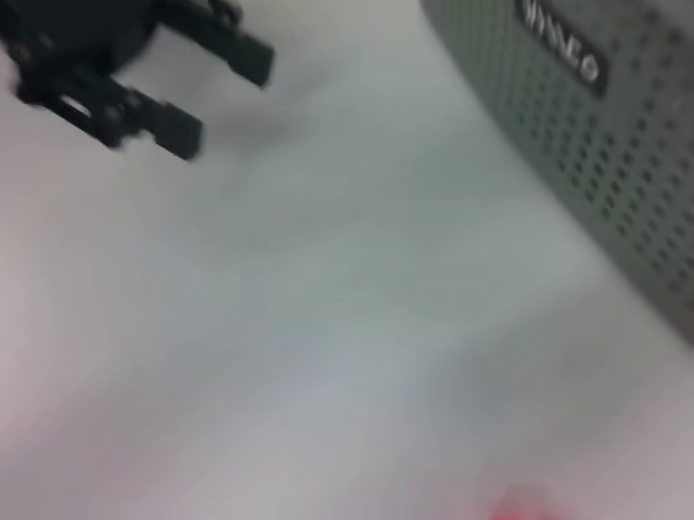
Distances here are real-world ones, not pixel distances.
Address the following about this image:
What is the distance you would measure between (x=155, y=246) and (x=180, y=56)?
14.1 cm

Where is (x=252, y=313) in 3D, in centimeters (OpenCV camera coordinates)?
(-5.3, 2.7, 34.4)

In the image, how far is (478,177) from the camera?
357 mm

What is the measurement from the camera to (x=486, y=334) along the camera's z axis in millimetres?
318

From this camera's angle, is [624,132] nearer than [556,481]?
Yes

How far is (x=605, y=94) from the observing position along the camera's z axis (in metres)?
0.234

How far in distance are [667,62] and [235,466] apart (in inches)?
9.57

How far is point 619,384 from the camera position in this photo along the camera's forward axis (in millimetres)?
297

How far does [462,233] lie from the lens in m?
0.343

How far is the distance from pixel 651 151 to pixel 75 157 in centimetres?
33.2

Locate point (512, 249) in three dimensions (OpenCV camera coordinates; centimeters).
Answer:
(8.1, -0.6, 33.5)

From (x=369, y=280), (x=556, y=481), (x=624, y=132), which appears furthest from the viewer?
(x=369, y=280)

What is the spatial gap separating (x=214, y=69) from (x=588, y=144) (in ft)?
0.840

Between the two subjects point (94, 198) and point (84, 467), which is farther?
point (94, 198)

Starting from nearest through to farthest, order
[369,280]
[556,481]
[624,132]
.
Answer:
1. [624,132]
2. [556,481]
3. [369,280]

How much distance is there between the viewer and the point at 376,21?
0.421 m

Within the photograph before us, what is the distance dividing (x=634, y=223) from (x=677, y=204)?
0.037 metres

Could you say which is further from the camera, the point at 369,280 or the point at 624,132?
the point at 369,280

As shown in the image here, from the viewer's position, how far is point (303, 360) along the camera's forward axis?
1.075 feet

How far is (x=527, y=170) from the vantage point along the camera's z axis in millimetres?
352

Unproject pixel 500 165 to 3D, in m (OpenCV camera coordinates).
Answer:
(0.080, -0.053, 0.358)

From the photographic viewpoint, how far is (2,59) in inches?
18.24

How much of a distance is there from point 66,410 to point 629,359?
0.276 meters
